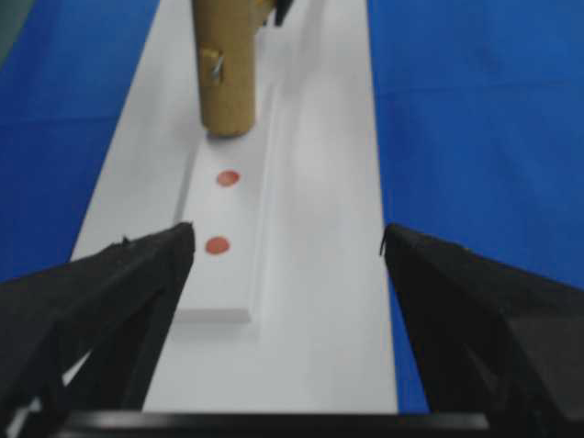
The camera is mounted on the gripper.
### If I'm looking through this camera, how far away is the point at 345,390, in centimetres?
34.4

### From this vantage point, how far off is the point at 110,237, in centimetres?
44.2

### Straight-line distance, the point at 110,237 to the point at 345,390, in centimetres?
21.4

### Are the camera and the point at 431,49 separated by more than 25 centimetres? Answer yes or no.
yes

